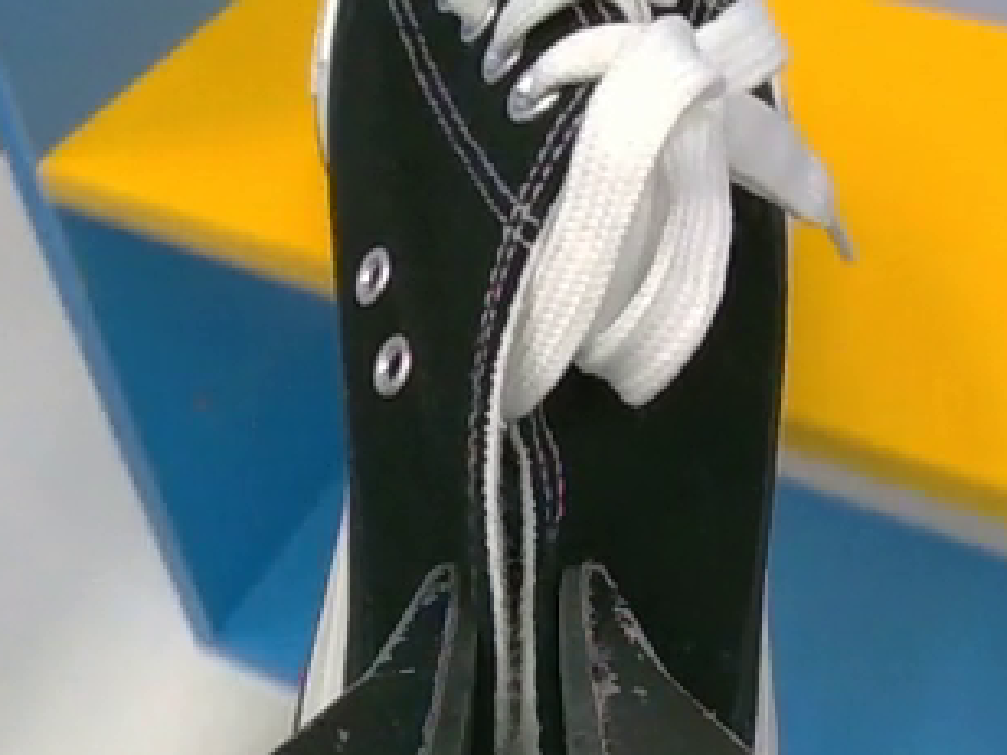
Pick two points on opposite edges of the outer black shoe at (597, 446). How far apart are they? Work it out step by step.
Actual size ≈ 5.5 cm
Endpoints: (348, 443), (777, 449)
Apparent size = √((777 − 348)² + (449 − 443)²) = 429 px
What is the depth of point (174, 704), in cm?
56.3
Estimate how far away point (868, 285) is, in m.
0.343
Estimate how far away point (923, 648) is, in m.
0.572
